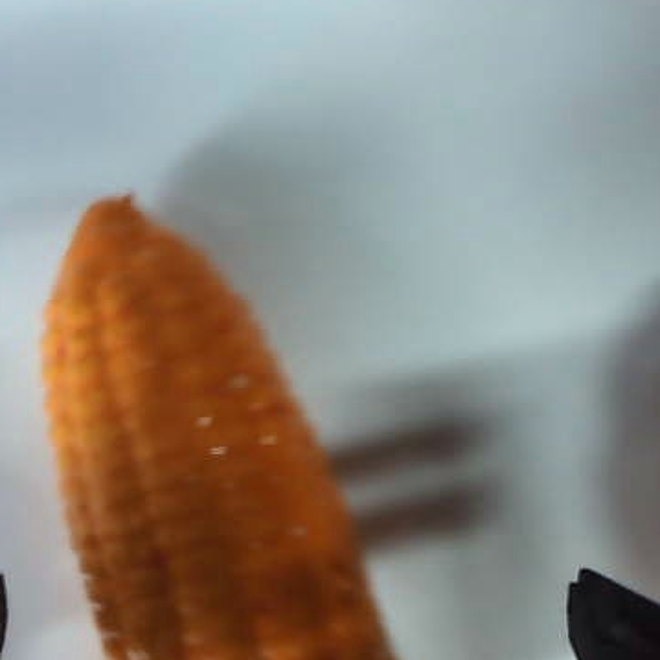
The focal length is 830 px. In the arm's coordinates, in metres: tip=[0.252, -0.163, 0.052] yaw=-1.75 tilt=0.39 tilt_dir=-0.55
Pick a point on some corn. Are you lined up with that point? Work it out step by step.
Corn: pixel (243, 600)
Where the gripper would land: (290, 602)
Error right in the picture ≈ -0.009 m
Error up in the picture ≈ 0.006 m
Picture right, in the arm's axes = (cos(yaw), sin(yaw)) = (cos(-1.75), sin(-1.75)) = (-0.178, -0.984)
Picture up, in the arm's axes = (-sin(yaw), cos(yaw)) = (0.984, -0.178)
Move = error right * picture right + error up * picture up = -0.009 * (-0.178, -0.984) + 0.006 * (0.984, -0.178) = (0.008, 0.008) m
New position = tip + move = (0.252, -0.163) + (0.008, 0.008) = (0.260, -0.155) m
Distance to move = sqrt(0.008^2 + 0.008^2) = 0.011 m
Lined up (within 0.02 m)? 0.011 < 0.02, so yes
